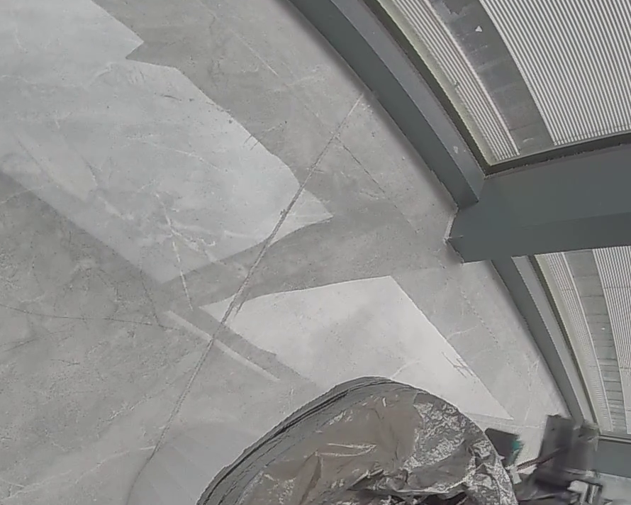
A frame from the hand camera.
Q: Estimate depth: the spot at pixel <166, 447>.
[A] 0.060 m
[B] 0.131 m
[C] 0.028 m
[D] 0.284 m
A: D
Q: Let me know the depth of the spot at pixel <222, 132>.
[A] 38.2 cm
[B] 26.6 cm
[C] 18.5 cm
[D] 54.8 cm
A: A
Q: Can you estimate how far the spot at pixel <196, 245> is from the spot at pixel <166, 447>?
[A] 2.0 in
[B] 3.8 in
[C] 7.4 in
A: C
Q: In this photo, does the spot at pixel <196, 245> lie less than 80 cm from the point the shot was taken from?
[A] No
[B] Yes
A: B
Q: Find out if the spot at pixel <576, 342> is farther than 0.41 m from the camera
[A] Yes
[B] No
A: A
